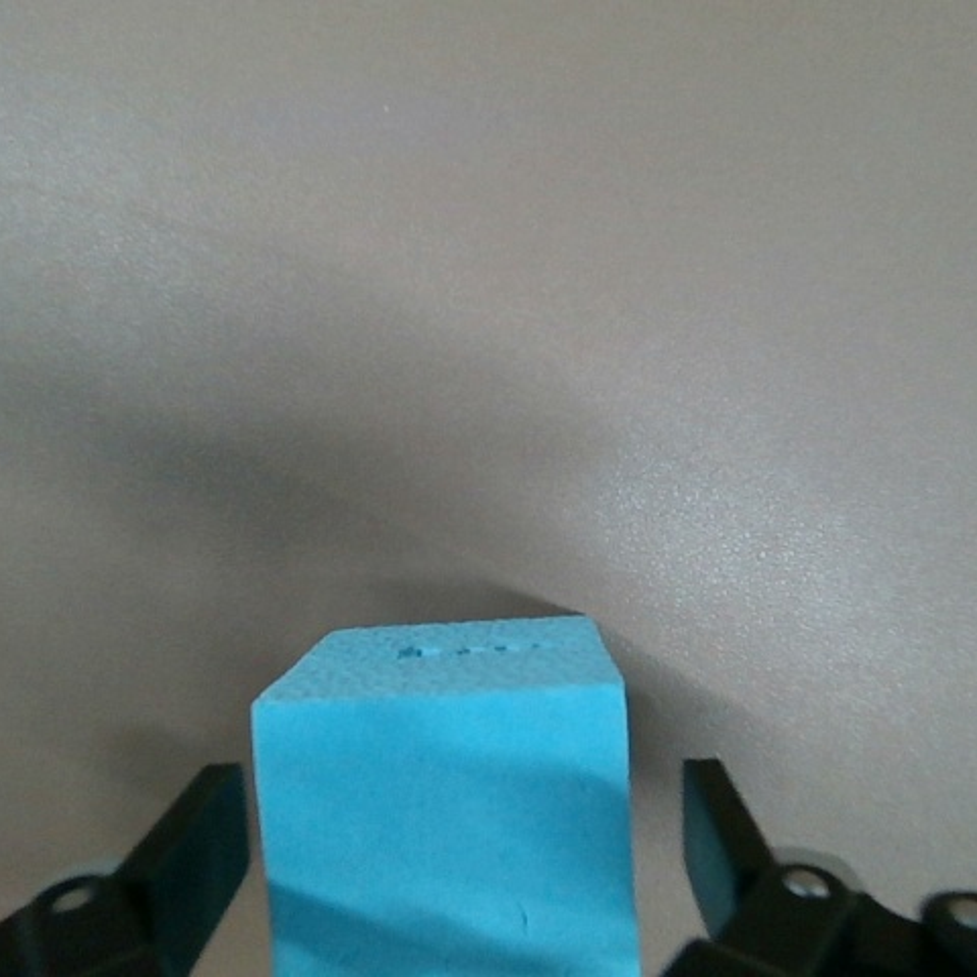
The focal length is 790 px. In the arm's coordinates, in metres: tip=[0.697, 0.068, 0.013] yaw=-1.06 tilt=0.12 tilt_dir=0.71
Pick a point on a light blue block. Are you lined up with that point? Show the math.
Light blue block: at (442, 778)
Going straight down, the gripper lands at: (465, 778)
Error right in the picture ≈ -0.001 m
Error up in the picture ≈ 0.015 m
Picture right, in the arm's axes = (cos(yaw), sin(yaw)) = (cos(-1.06), sin(-1.06)) = (0.489, -0.872)
Picture up, in the arm's axes = (-sin(yaw), cos(yaw)) = (0.872, 0.489)
Move = error right · picture right + error up · picture up = -0.001 · (0.489, -0.872) + 0.015 · (0.872, 0.489) = (0.013, 0.008) m
Goal = tip + move = (0.697, 0.068) + (0.013, 0.008) = (0.710, 0.076) m
Distance to move = √(0.013² + 0.008²) = 0.015 m
Lined up (within 0.02 m)? 0.015 < 0.02, so yes
